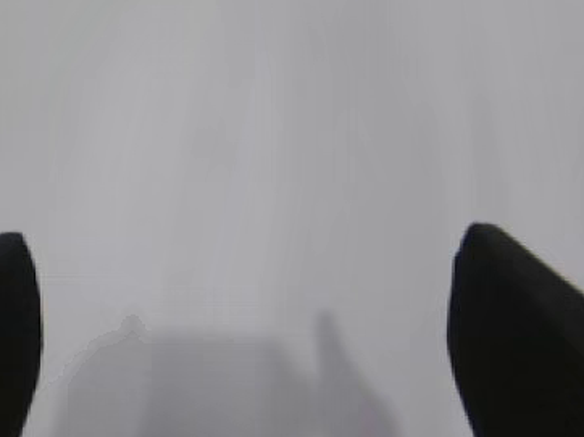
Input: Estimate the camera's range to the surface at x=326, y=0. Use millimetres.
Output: 354
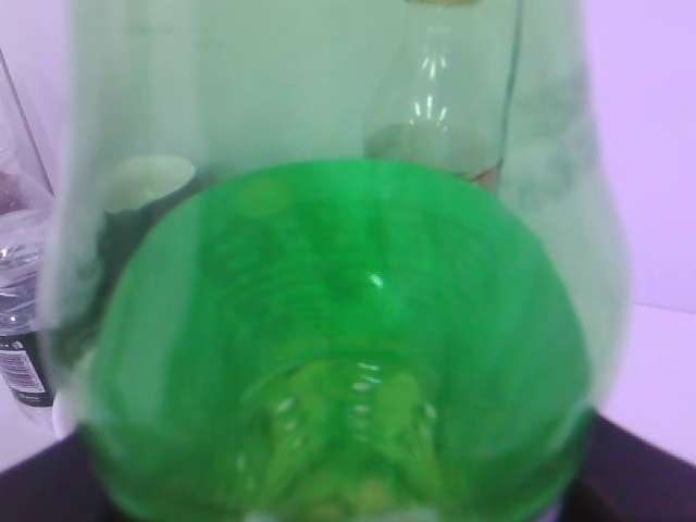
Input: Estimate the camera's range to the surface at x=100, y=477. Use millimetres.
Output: 65
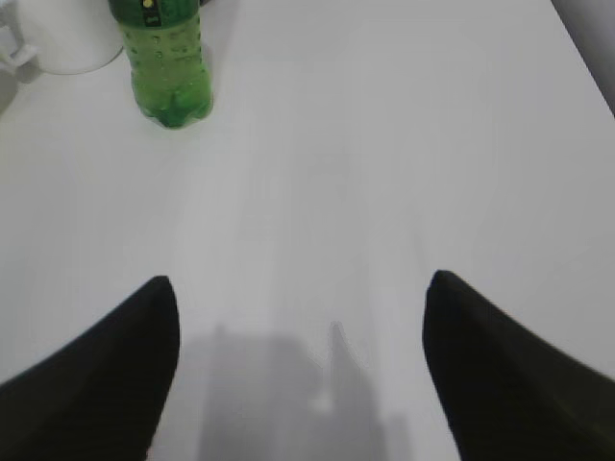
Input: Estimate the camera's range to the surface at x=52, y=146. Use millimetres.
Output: 344
